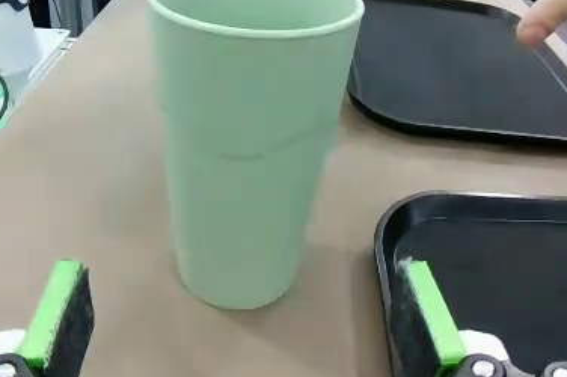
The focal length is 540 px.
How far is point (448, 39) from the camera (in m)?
0.601
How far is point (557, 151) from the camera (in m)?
0.418
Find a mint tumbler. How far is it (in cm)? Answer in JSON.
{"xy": [252, 36], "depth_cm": 18.1}
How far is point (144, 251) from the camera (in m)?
0.306
